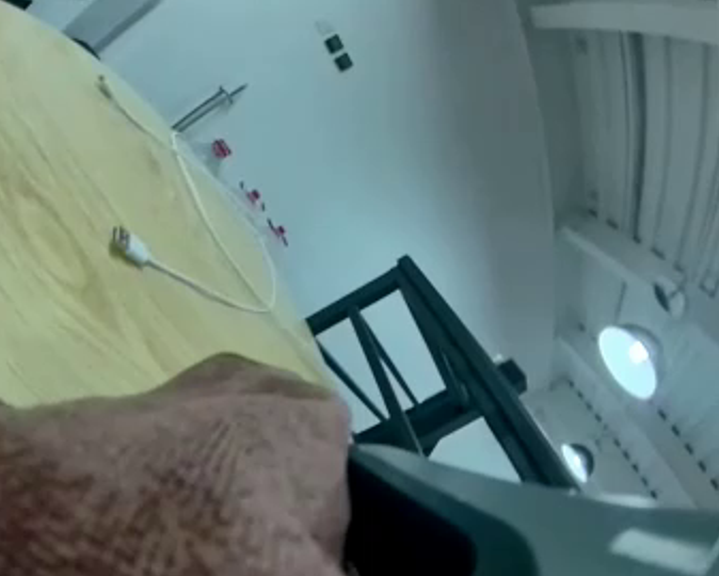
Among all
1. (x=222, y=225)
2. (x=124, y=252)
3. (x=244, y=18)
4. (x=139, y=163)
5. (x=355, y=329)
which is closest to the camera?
(x=124, y=252)

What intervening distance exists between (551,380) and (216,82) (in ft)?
17.368

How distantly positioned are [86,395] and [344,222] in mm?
2082

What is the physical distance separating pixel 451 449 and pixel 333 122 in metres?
4.219

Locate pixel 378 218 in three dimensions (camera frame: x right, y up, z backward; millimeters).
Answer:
(135, 476, -2177)

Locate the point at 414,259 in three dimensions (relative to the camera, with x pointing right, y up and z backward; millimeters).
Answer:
(426, 221, -2454)

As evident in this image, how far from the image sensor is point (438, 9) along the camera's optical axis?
1496 millimetres

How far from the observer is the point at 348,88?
65.65 inches

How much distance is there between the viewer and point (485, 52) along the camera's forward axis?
1703 millimetres

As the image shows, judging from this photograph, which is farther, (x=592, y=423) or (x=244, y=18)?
(x=592, y=423)

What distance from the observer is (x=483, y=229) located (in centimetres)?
247.5

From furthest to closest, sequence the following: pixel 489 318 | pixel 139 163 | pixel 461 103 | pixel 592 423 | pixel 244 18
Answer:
pixel 592 423 → pixel 489 318 → pixel 461 103 → pixel 244 18 → pixel 139 163

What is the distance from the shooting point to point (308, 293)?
7.721 feet

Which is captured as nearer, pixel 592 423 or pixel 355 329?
pixel 355 329

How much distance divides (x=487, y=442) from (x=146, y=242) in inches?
188.64

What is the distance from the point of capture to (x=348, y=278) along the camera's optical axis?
2.378 meters

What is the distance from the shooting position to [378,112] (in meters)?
1.789

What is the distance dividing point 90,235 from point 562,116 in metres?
2.809

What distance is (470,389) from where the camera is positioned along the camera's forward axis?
62.4 centimetres

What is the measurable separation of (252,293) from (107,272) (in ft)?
0.660

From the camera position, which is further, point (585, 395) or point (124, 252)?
point (585, 395)

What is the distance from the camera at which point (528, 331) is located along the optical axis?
3.465 meters

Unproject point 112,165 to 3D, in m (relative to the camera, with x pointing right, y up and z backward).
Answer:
(-0.179, 0.092, -0.185)
